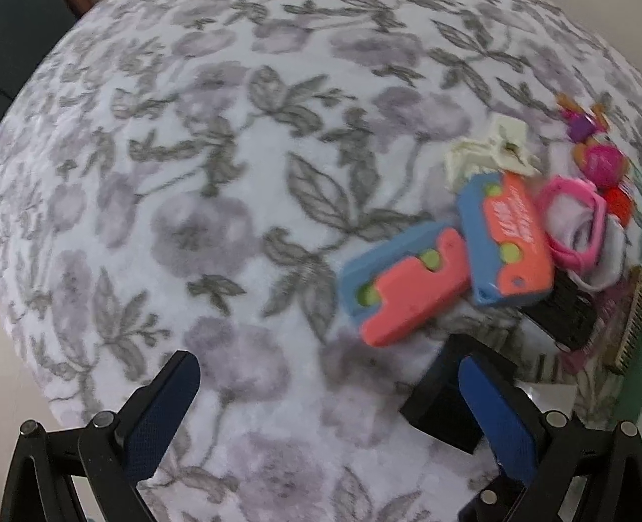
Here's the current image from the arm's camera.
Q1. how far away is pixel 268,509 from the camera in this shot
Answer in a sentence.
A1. I'd say 14.4 centimetres.

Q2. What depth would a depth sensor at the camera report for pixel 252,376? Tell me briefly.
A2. Somewhere near 16.0 centimetres.

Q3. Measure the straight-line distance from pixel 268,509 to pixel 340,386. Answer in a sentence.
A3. The distance is about 10.0 centimetres.

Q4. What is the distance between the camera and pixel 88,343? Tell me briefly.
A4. Estimated at 16.8 centimetres.

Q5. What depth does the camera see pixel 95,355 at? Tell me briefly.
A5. 16.6 centimetres or so.

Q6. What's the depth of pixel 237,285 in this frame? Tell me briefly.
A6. About 16.8 centimetres from the camera.

